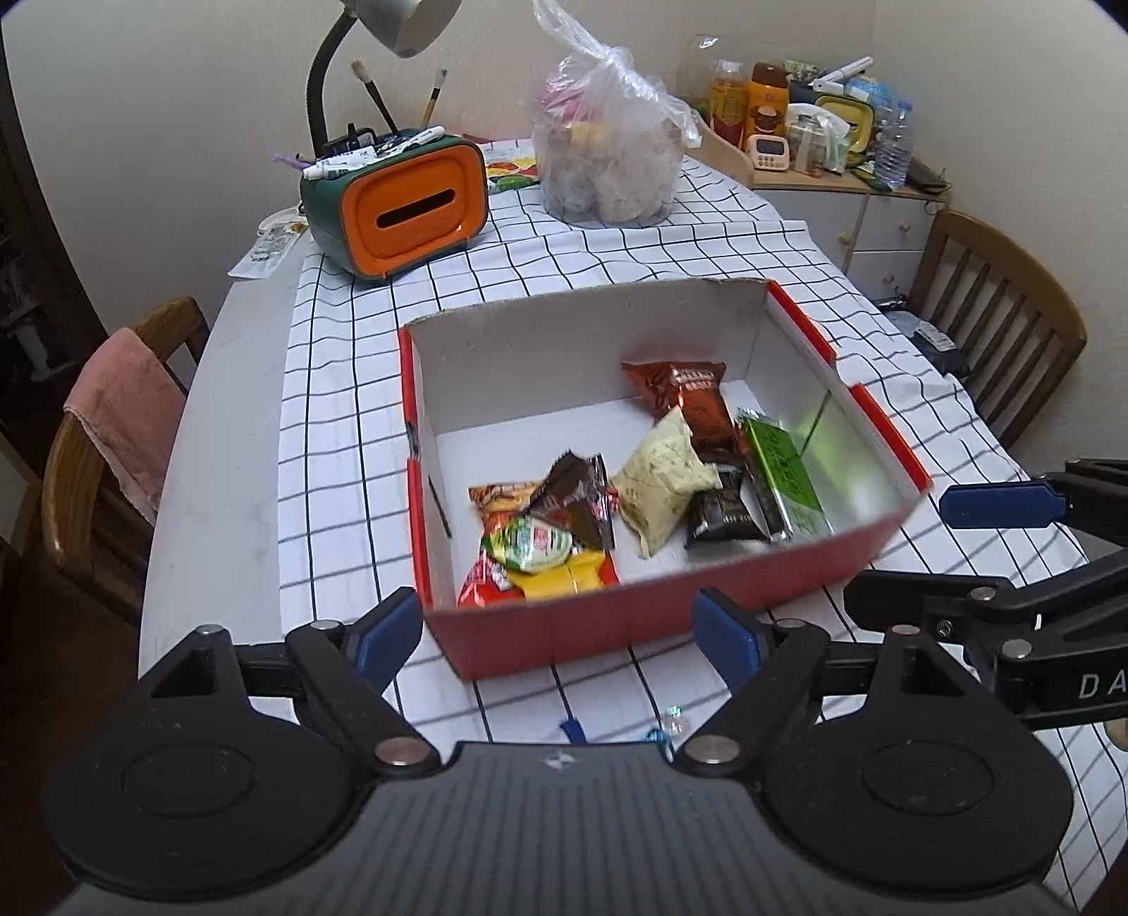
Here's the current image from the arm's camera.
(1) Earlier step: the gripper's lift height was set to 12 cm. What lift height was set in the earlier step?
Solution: The lift height was set to 12 cm.
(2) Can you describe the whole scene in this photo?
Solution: A red box with a white inside sits on a table covered by a checked cloth, holding several wrapped packets. Behind it are a lamp, a green and orange container with pens on it, and a tied clear plastic bag. Wooden chairs stand on both sides of the table, and a small cabinet with bottles on top is in the back corner.
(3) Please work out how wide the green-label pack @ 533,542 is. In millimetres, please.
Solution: 42 mm
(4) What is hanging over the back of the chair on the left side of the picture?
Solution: It is a pink towel or cloth.
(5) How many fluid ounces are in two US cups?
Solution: 16 fluid ounces
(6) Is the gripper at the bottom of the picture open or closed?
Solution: It is open.
